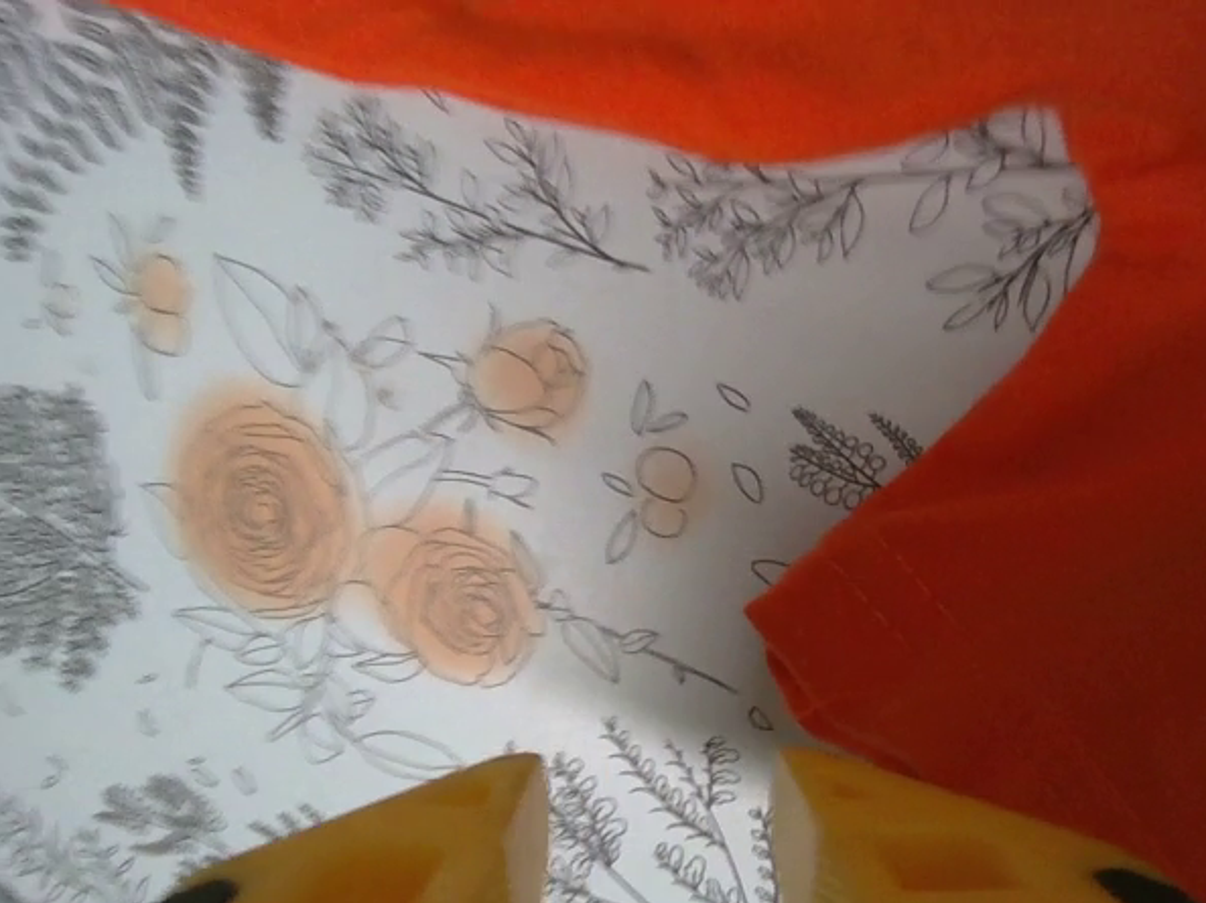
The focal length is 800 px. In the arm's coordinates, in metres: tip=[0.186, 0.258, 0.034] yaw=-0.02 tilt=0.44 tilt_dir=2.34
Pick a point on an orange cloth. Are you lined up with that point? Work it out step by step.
Orange cloth: at (1048, 623)
Where the gripper would land: (716, 702)
Error right in the image ~ 0.044 m
Error up in the image ~ 0.018 m
Image right, in the arm's axes = (cos(yaw), sin(yaw)) = (cos(-0.02), sin(-0.02)) = (1.000, -0.020)
Image up, in the arm's axes = (-sin(yaw), cos(yaw)) = (0.020, 1.000)
Move = error right * image right + error up * image up = 0.044 * (1.000, -0.020) + 0.018 * (0.020, 1.000) = (0.044, 0.017) m
Goal = tip + move = (0.186, 0.258) + (0.044, 0.017) = (0.230, 0.275) m
Distance to move = sqrt(0.044**2 + 0.017**2) = 0.047 m
Lined up (within 0.02 m)? 0.047 >= 0.02, so no
